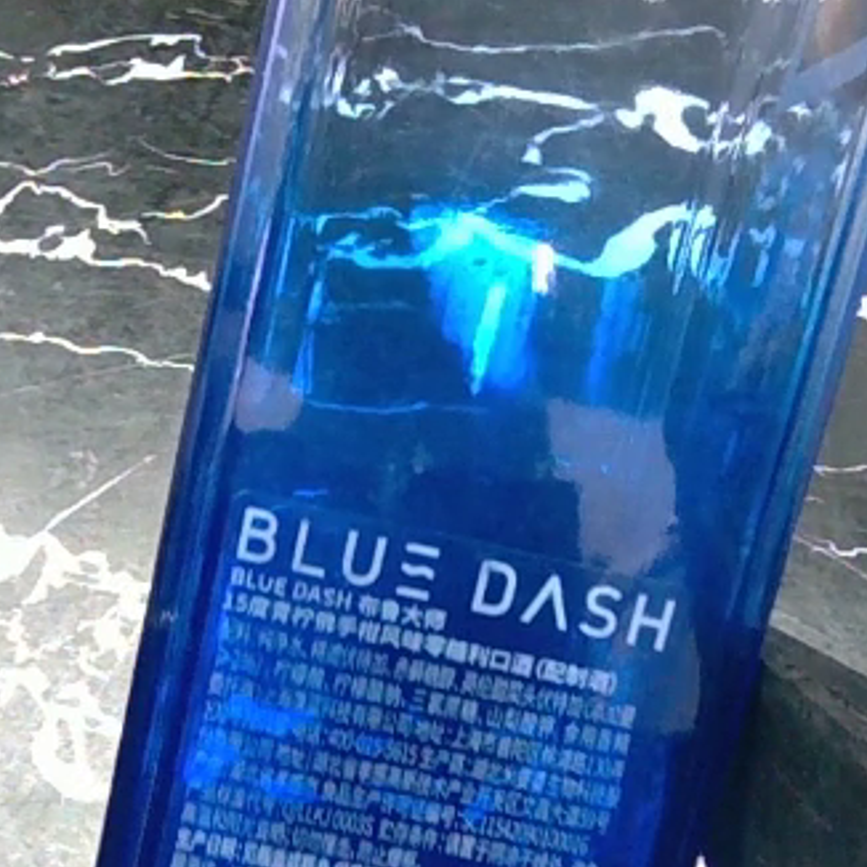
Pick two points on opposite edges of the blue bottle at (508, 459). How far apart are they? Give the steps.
Physical span ≈ 5.7 cm
Edge pixels: (194, 396), (793, 517)
Span in pixels = √((793 - 194)² + (517 - 396)²) = 611 px
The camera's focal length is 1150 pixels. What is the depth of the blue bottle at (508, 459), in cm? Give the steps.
Distance from the camera = focal length · physical span / span in pixels = 1150 · 5.7 / 611 = 10.7 cm
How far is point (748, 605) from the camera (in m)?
0.107
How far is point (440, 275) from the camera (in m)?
0.103
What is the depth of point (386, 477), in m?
0.105
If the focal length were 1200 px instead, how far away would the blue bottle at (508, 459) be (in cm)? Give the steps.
Distance from the camera = focal length · physical span / span in pixels = 1200 · 5.7 / 611 = 11.2 cm
